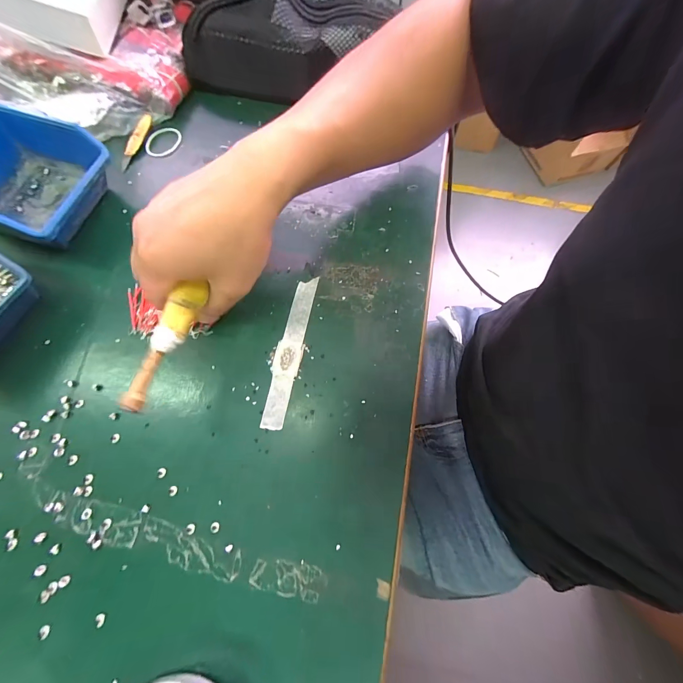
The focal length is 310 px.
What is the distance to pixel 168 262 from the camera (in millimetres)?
198

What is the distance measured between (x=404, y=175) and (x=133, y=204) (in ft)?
0.950

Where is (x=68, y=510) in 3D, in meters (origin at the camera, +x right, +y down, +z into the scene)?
(-0.201, 0.124, 0.226)

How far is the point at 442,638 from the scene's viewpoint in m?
0.911

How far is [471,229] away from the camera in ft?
4.149

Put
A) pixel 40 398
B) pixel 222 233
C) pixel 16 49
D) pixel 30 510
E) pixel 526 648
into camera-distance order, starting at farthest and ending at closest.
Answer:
pixel 526 648, pixel 16 49, pixel 40 398, pixel 30 510, pixel 222 233

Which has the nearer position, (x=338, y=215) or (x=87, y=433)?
(x=87, y=433)

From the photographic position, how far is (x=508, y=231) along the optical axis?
1.285 meters

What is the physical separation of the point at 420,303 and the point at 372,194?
13.3 centimetres

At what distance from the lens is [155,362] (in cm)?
20.3

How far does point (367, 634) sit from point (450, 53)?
0.512m

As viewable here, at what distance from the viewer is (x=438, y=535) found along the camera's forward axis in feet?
1.145

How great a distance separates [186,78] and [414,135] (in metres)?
0.293

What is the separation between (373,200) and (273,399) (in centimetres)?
22.7

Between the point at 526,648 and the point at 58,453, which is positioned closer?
the point at 58,453

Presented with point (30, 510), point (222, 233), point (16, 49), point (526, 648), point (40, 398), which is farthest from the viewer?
point (526, 648)

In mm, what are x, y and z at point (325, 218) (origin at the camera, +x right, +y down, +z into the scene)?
(-16, -127, 317)

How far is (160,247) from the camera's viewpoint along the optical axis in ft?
0.639

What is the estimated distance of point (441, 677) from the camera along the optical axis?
0.815 meters

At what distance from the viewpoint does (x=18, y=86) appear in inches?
12.68

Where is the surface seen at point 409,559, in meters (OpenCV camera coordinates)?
(0.080, 0.257, 0.361)

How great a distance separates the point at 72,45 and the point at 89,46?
1.8 cm
